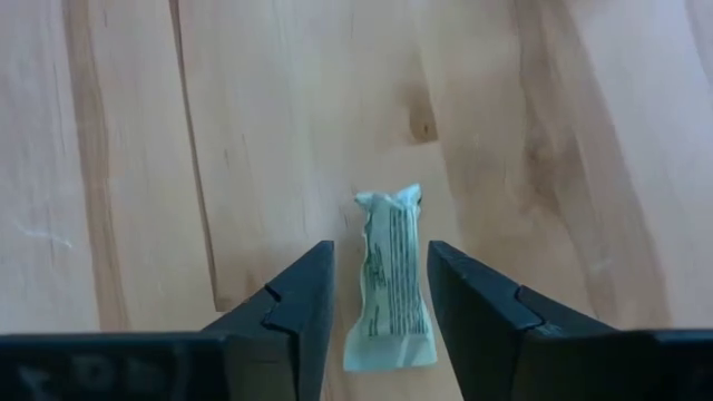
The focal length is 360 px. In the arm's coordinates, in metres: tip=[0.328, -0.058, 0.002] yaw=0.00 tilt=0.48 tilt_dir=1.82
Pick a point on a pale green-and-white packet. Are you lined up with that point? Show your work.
Pale green-and-white packet: pixel (390, 339)
Spot straight below the gripper: (388, 261)
Offset right in the image ≈ 0.000 m
Offset up in the image ≈ -0.024 m
Image right, in the arm's axes = (cos(yaw), sin(yaw)) = (cos(0.00), sin(0.00)) = (1.000, 0.000)
Image up, in the arm's axes = (-sin(yaw), cos(yaw)) = (0.000, 1.000)
Move = offset right · image right + offset up · image up = 0.000 · (1.000, 0.000) + (-0.024) · (0.000, 1.000) = (0.000, -0.024) m
New position = tip + move = (0.328, -0.058) + (0.000, -0.024) = (0.328, -0.082) m
Distance to move = √(0.000² + (-0.024)²) = 0.024 m
Lined up (within 0.02 m)? 0.024 ≥ 0.02, so no
